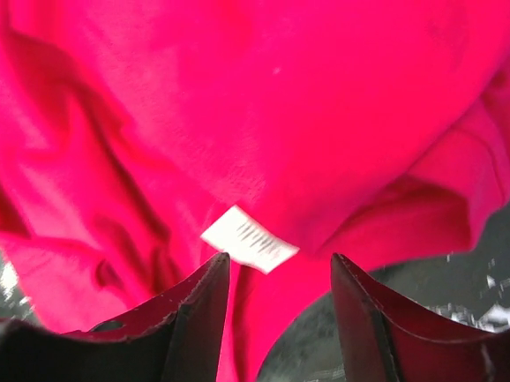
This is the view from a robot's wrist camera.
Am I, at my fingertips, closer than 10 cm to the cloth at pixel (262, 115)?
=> Yes.
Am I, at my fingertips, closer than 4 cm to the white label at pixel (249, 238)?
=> Yes.
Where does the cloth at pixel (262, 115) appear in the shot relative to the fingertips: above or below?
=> Above.
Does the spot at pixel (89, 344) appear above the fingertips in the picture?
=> No.
